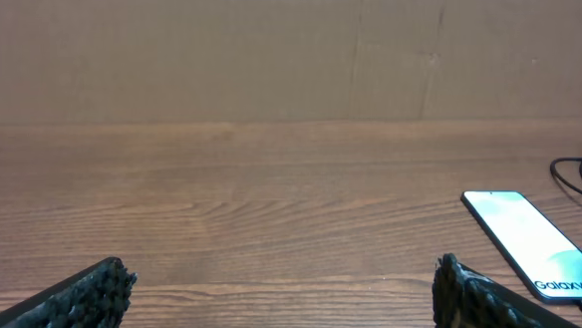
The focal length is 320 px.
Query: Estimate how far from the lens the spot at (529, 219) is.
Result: around 15 inches
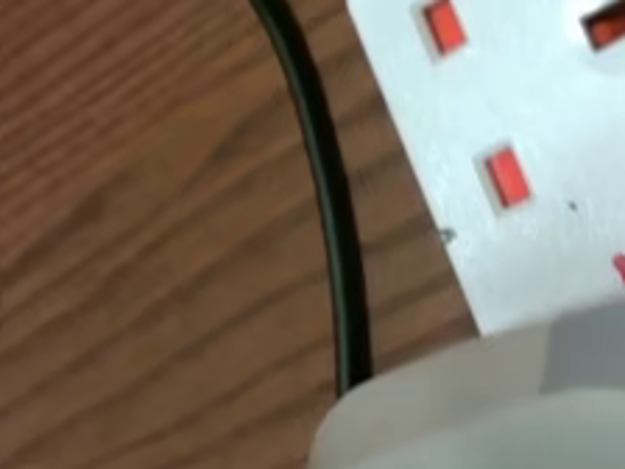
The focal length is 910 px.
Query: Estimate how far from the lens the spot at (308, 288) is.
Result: around 7 inches
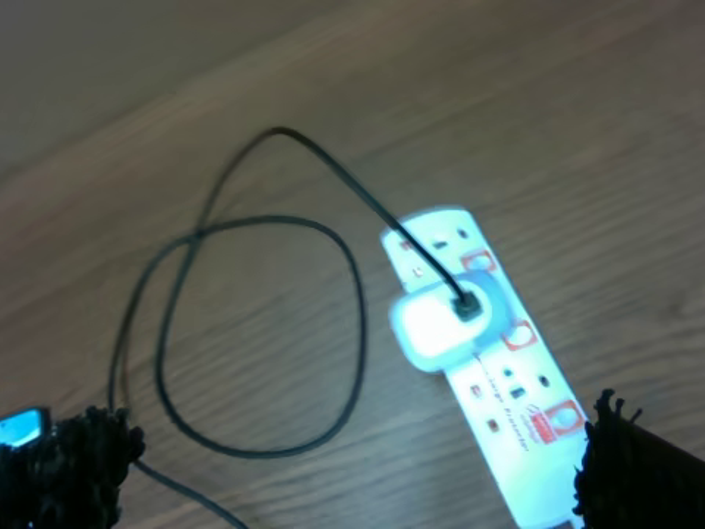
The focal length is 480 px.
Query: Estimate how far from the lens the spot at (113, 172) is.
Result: around 18 inches
